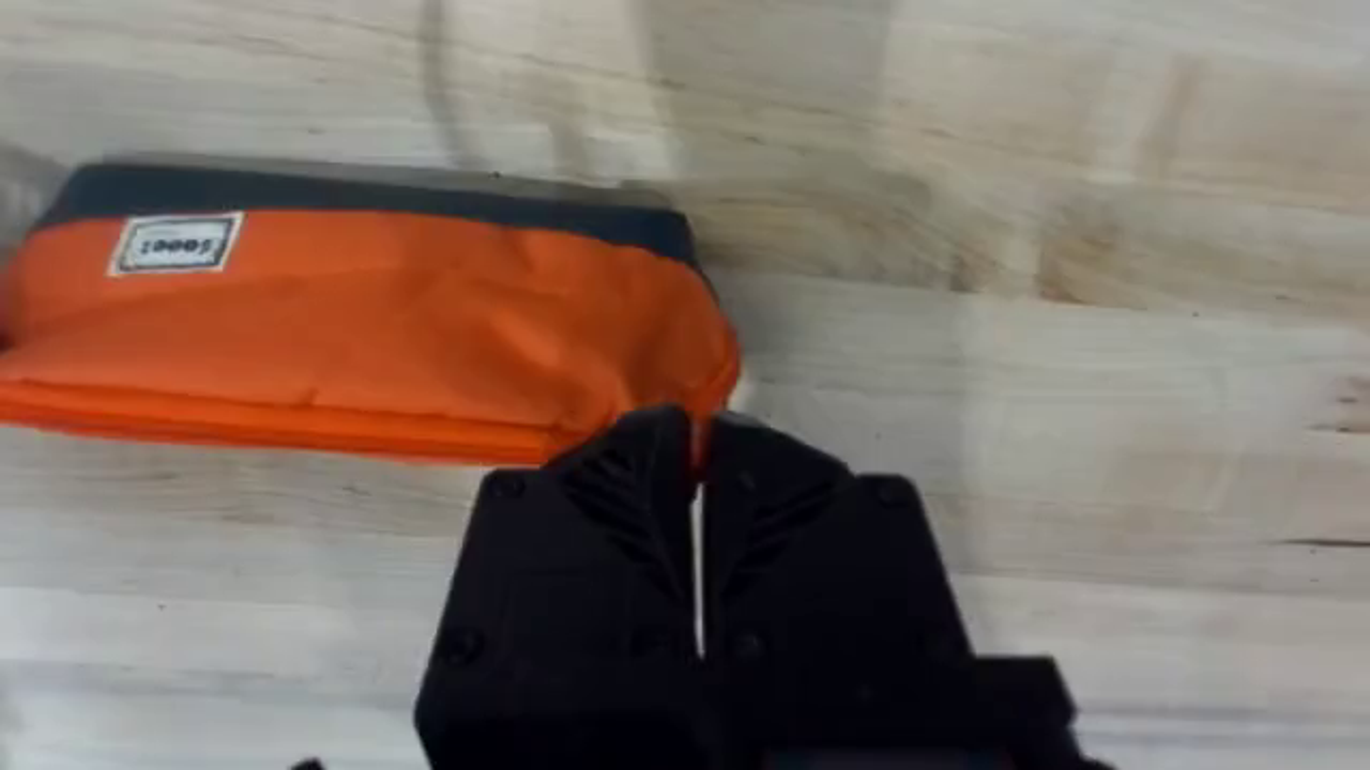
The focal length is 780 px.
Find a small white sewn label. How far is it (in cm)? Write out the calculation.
Pixel: (168, 244)
Endpoints: (119, 246), (235, 241)
Size in the image = √((235 − 119)² + (246 − 241)²) = 116 px
Real size ≈ 3.4 cm
Depth = focal length × real size / size in the image = 780 × 3.4 / 116 = 22.9 cm
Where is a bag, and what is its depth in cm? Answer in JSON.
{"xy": [245, 309], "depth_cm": 21.6}
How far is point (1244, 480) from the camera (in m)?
0.341
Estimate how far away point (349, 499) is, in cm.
33.0
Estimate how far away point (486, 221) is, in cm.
25.0
